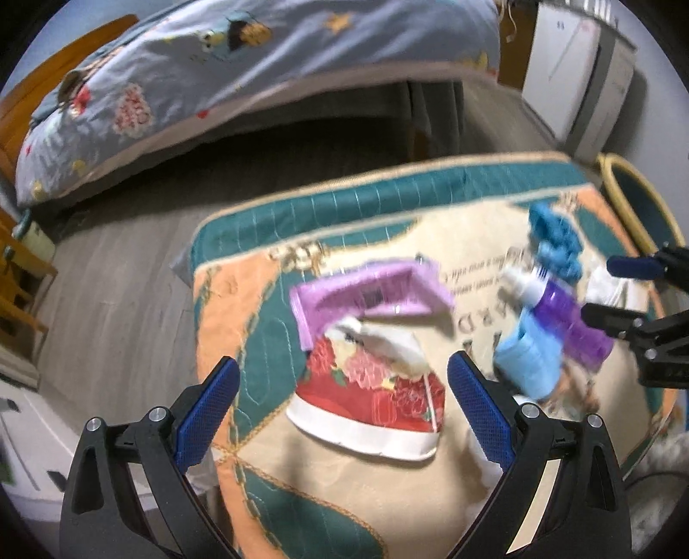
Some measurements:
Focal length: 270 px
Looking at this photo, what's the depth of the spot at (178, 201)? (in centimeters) About 62.8 centimeters.
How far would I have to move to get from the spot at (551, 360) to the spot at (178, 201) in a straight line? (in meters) Looks like 0.841 meters.
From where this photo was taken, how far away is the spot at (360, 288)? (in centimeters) I'd say 17.9 centimeters.
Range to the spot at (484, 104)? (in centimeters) Maybe 78.5 centimeters.
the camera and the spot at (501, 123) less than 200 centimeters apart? yes
